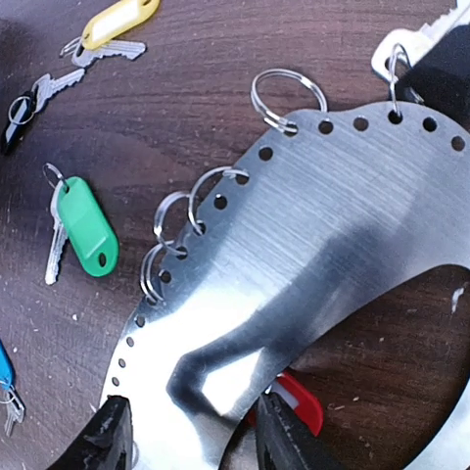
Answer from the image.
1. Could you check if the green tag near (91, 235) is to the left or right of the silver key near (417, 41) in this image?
left
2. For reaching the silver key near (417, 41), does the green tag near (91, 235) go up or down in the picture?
up
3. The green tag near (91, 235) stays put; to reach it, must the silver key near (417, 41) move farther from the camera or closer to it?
farther
